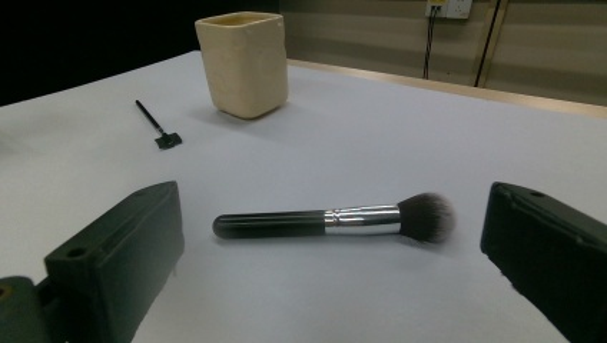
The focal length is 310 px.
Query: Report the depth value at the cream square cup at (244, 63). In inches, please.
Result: Looks like 13.2 in.
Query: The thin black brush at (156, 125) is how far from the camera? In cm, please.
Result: Roughly 37.4 cm from the viewpoint.
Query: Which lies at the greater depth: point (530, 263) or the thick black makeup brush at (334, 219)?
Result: The thick black makeup brush at (334, 219), by depth.
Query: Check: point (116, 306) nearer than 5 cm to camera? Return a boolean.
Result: False
